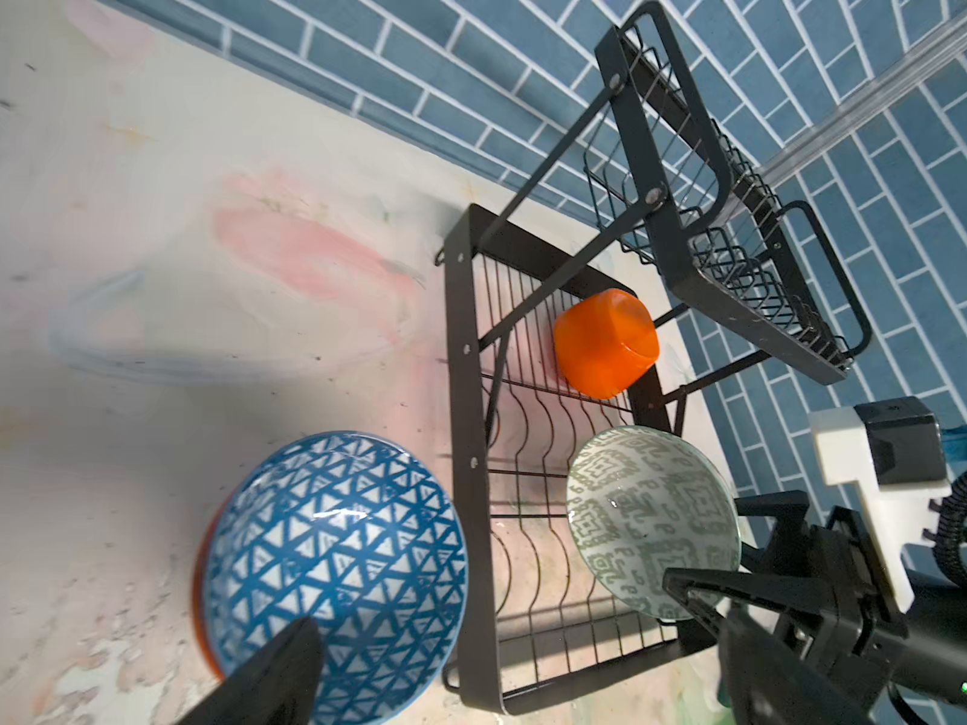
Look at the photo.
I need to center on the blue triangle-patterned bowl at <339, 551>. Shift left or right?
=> Left
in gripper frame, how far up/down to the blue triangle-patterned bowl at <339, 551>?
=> 8.3 centimetres down
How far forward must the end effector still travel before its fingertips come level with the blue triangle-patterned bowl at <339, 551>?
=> About 10.4 centimetres
